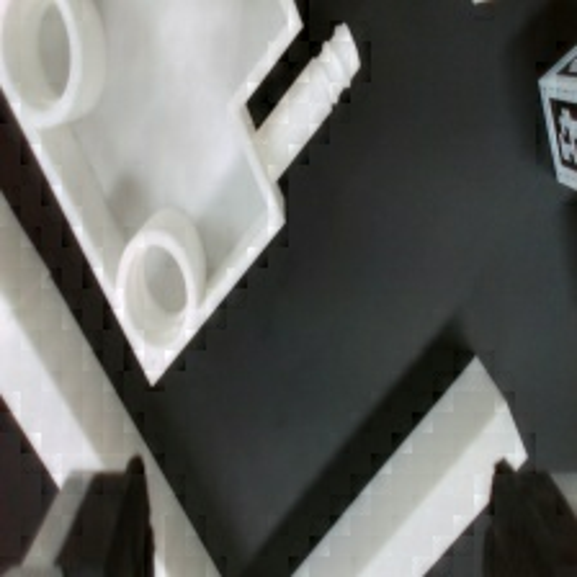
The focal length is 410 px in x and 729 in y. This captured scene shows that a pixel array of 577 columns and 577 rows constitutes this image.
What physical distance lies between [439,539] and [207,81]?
0.16m

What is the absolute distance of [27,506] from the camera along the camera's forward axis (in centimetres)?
21.8

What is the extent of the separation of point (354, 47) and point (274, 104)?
0.04m

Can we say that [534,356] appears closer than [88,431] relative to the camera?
No

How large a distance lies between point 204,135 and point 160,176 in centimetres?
2.4

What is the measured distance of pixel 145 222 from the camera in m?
0.19

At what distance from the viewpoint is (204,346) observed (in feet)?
0.68

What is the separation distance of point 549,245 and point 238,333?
0.16m

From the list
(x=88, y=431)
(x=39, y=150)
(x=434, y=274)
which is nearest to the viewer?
(x=39, y=150)

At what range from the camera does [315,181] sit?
0.20m

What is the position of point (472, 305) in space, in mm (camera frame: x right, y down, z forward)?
(92, 6, 208)

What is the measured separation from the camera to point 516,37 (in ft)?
0.61

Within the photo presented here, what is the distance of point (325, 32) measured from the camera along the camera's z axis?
0.603ft

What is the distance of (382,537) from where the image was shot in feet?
0.65

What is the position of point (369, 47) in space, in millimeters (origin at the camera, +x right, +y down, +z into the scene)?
(35, -61, 186)

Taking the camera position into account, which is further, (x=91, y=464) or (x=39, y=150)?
(x=91, y=464)

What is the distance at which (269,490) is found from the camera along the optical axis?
22.2cm

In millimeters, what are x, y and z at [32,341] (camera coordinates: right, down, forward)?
(-113, 14, 176)

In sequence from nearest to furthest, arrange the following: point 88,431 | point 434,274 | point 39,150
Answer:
1. point 39,150
2. point 88,431
3. point 434,274

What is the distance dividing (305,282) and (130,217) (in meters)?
0.09

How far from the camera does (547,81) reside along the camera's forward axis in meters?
0.18

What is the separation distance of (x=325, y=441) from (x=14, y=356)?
0.483 ft
